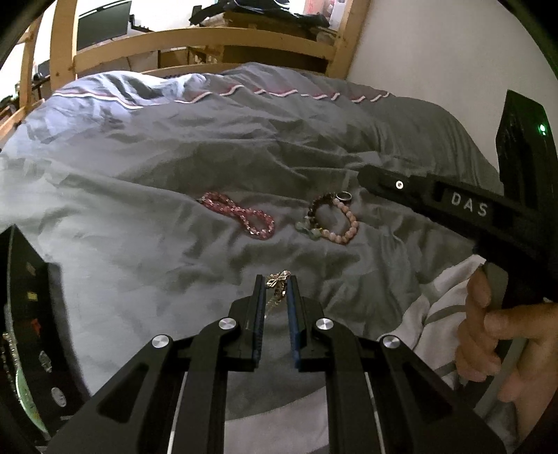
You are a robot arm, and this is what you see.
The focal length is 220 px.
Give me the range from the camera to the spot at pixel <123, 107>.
About 28.0 cm
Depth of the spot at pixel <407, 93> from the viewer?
About 58.9 cm
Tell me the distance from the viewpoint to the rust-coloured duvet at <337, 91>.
Not in frame
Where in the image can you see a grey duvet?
<140, 196>
